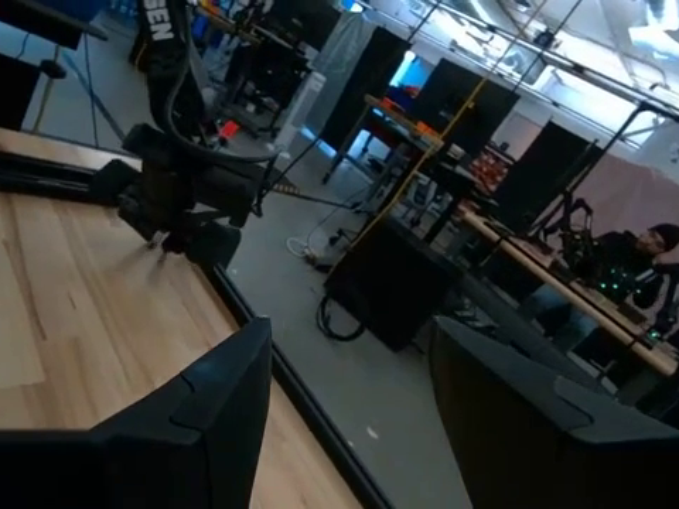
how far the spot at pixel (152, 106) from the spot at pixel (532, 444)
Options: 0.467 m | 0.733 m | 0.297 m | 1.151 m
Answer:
0.467 m
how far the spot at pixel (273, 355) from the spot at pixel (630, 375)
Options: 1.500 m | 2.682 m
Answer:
2.682 m
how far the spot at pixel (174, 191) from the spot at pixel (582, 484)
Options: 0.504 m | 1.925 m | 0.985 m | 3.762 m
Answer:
0.504 m
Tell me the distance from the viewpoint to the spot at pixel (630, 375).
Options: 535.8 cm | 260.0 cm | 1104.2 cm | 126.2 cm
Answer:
260.0 cm
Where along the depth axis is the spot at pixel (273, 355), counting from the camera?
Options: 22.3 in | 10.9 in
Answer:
22.3 in
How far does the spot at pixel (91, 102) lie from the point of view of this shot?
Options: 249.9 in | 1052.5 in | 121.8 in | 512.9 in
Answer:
121.8 in
